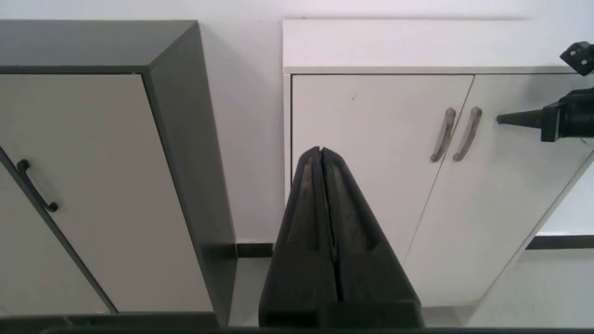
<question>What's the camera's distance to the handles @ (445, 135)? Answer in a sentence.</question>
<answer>The handles @ (445, 135) sits 0.444m from the camera.</answer>
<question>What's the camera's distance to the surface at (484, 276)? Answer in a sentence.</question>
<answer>The surface at (484, 276) sits 0.694m from the camera.</answer>
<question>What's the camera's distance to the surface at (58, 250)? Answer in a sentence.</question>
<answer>The surface at (58, 250) sits 0.590m from the camera.</answer>
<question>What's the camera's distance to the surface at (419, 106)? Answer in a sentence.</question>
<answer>The surface at (419, 106) sits 0.413m from the camera.</answer>
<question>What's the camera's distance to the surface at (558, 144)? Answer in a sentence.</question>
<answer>The surface at (558, 144) sits 0.462m from the camera.</answer>
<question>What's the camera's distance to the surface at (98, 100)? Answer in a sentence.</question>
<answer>The surface at (98, 100) sits 0.389m from the camera.</answer>
